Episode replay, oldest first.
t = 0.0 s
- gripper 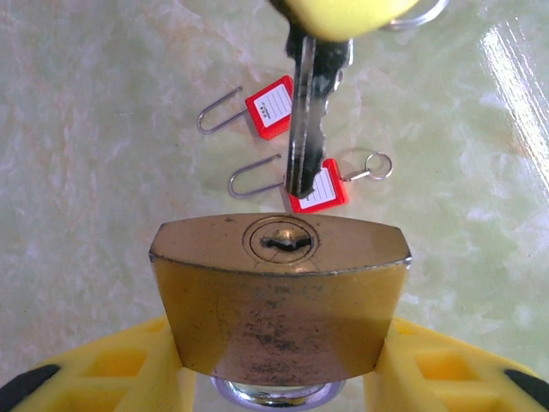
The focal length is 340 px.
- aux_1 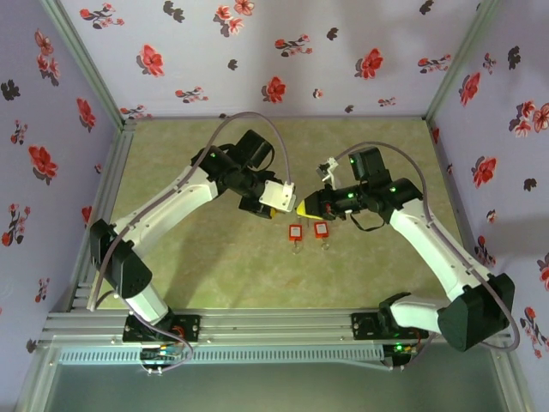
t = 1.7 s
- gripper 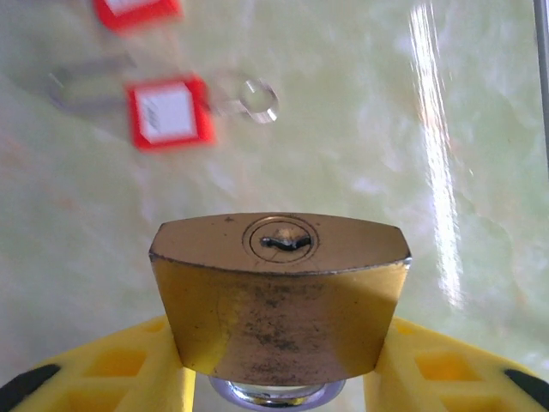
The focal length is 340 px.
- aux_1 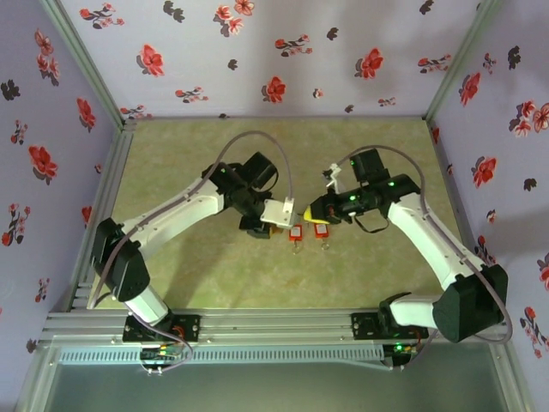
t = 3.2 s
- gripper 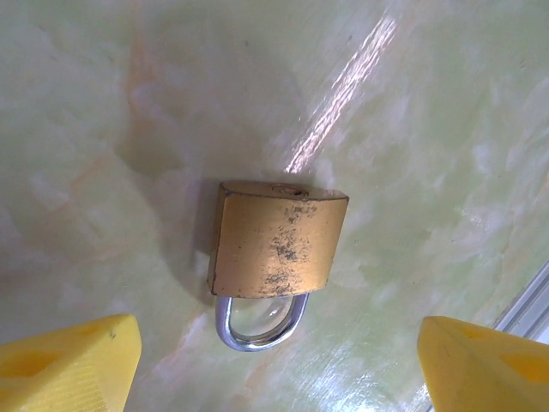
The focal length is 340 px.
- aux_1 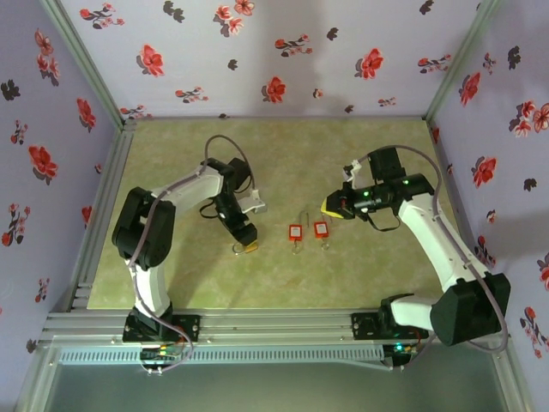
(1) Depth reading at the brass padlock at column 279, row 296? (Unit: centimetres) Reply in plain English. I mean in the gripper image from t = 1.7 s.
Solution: The camera is 6 centimetres from the brass padlock at column 279, row 296.
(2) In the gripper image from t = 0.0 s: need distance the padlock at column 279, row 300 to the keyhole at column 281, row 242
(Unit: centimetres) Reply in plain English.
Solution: Around 1 centimetre.
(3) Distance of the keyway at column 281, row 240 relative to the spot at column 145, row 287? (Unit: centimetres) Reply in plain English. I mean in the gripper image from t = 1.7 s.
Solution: It comes to 20 centimetres.
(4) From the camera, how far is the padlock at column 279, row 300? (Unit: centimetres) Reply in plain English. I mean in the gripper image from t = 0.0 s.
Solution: About 6 centimetres from the camera.
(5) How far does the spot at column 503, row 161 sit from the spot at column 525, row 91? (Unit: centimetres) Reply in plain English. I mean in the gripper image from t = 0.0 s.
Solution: They're about 5 centimetres apart.
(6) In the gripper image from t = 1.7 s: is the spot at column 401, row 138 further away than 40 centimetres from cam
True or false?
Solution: false
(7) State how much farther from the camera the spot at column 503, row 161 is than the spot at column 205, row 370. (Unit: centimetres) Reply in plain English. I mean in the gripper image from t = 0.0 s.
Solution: 18 centimetres farther.
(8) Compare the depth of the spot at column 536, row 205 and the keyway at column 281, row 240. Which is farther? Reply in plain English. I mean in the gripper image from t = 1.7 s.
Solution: The spot at column 536, row 205, by depth.
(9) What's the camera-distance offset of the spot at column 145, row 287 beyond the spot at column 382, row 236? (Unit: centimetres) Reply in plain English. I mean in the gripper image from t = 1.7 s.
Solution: 17 centimetres.
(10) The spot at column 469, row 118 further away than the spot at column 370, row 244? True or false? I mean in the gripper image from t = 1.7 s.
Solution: true
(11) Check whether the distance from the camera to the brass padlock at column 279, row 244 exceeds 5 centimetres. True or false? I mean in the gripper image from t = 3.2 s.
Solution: true
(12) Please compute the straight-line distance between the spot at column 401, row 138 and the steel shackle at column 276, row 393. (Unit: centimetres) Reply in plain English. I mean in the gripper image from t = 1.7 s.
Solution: Looks like 17 centimetres.
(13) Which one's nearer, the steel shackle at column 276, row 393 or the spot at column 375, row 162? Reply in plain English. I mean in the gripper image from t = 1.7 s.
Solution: The closer one is the steel shackle at column 276, row 393.
